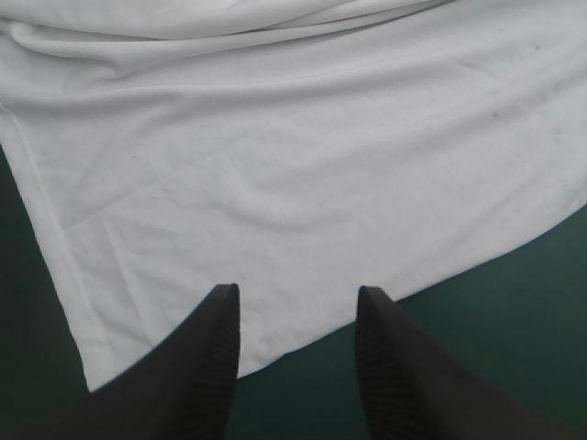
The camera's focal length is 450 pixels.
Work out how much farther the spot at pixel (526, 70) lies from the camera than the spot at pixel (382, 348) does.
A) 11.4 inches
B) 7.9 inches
B)
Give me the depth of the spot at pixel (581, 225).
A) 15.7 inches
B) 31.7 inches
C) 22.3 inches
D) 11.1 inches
D)
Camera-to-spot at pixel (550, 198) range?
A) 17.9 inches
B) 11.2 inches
B)
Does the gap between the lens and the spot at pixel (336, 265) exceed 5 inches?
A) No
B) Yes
B)
